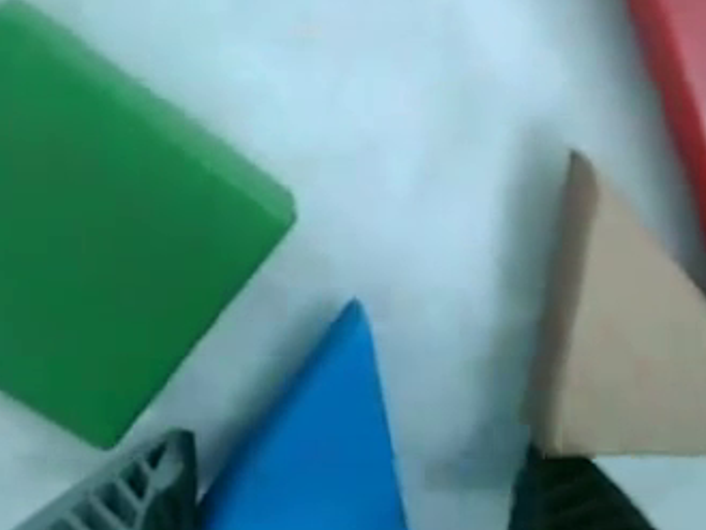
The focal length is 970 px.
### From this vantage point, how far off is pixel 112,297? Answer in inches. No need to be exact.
Approximately 4 in

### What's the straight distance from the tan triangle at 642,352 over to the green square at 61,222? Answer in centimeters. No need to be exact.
Approximately 7 cm

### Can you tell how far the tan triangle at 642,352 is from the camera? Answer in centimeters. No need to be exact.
Approximately 11 cm

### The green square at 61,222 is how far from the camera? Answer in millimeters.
Approximately 101 mm

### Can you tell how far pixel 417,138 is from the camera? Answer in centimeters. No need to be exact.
Approximately 11 cm

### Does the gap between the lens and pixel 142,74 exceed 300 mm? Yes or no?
No

